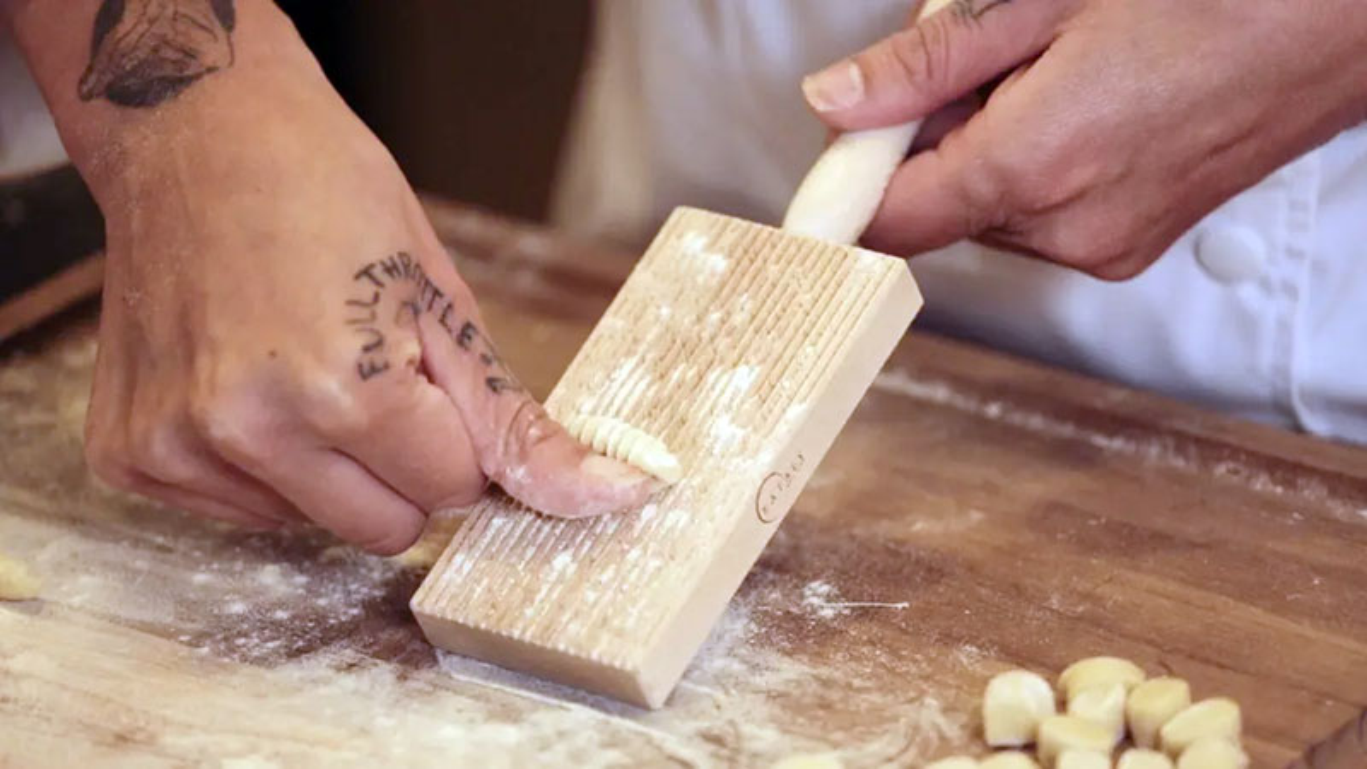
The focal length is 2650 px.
Q: Compute the depth of the ridged wooden board at (730,428) in camera coordinates.
A: 58.5 centimeters
Q: depth of the formed pasta piece at (626,445)
A: 57.9 centimeters
Q: Is the ridged wooden board at (730,428) more than 10 centimeters wide, edge to edge? Yes or no?
A: no
